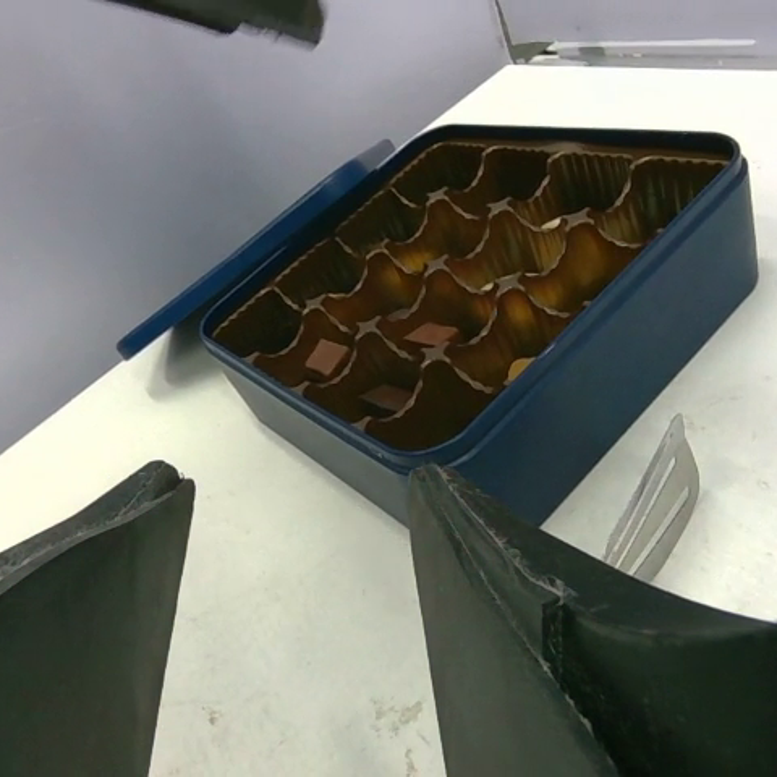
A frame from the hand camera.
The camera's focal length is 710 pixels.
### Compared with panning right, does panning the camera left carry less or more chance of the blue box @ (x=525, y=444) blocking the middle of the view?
less

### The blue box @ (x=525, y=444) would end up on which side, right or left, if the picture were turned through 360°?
right

